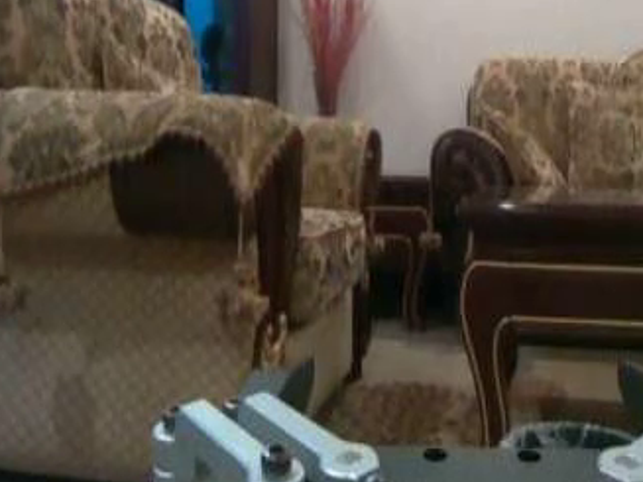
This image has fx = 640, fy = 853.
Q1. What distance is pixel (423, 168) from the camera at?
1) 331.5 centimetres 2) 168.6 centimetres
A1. 1

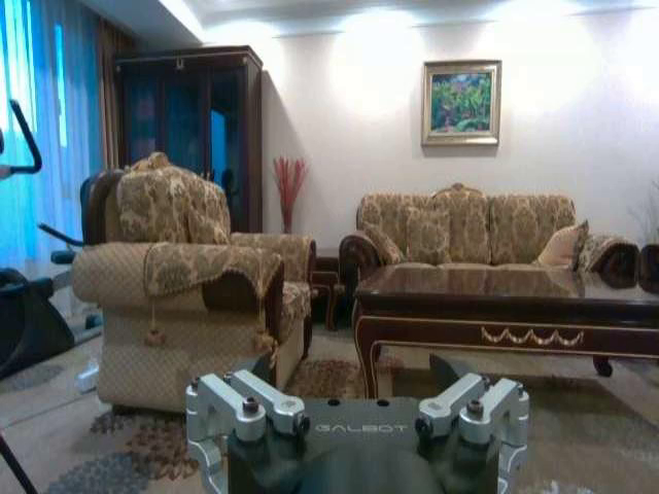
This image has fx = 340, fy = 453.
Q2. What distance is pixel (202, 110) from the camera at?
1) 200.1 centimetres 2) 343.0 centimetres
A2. 2

